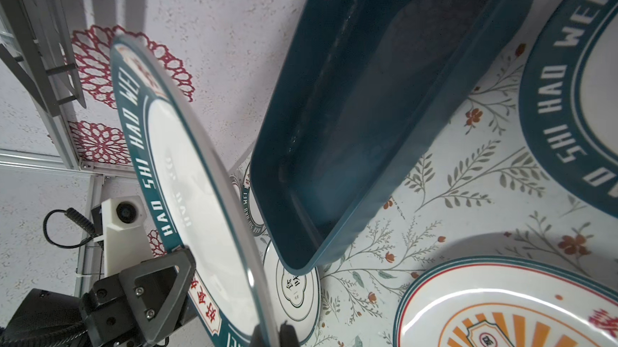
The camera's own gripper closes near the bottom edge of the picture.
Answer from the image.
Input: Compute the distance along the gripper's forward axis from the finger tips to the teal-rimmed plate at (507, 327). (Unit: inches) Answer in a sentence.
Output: Along the tool axis, the teal-rimmed plate at (507, 327) sits beyond the tool tip by 2.3 inches.
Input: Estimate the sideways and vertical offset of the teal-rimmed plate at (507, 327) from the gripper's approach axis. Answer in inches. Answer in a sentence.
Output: Aligning the claw with the teal-rimmed plate at (507, 327) in gripper coordinates takes 7.0 inches right and 2.9 inches down.
